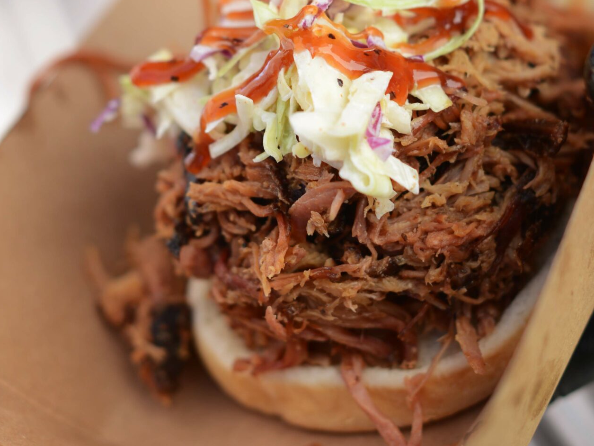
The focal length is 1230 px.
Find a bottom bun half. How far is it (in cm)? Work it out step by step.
Location: (382, 384)
Edges: (210, 372), (503, 369)
Size in pixels = √((503 − 210)² + (372 − 369)²) = 293 px
Real size ≈ 7.1 cm
Distance = focal length × real size ÷ size in pixels = 1230 × 7.1 ÷ 293 = 29.8 cm
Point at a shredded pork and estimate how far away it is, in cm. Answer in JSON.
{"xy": [399, 255], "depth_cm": 27.2}
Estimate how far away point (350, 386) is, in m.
0.286
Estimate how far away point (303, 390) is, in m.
0.296
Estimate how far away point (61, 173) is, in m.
0.350
